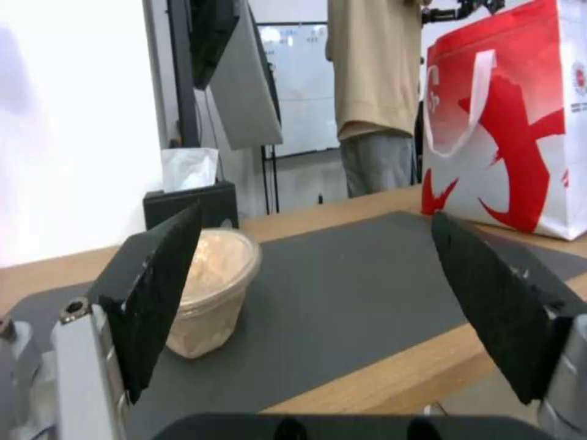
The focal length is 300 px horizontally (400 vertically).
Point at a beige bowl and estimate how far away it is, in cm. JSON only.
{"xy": [227, 258], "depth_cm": 41.1}
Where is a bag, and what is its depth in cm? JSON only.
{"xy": [506, 96], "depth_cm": 48.6}
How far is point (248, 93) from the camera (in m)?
1.930
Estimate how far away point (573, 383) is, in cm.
7.1
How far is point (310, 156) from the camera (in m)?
3.381
